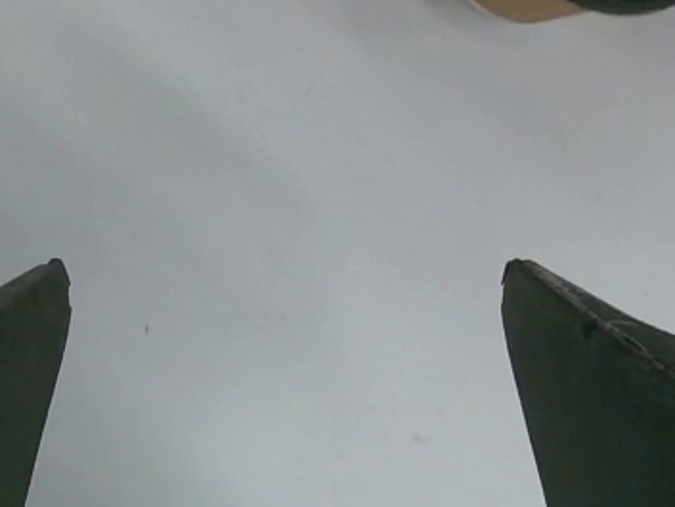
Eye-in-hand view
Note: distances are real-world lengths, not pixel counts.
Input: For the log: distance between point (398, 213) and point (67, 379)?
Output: about 15.1 cm
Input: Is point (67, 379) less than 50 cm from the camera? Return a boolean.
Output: true
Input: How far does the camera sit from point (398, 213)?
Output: about 31.5 cm
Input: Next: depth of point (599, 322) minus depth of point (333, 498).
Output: about -21.2 cm
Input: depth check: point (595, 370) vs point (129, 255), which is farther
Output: point (129, 255)
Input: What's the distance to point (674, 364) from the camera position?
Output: about 9.5 cm
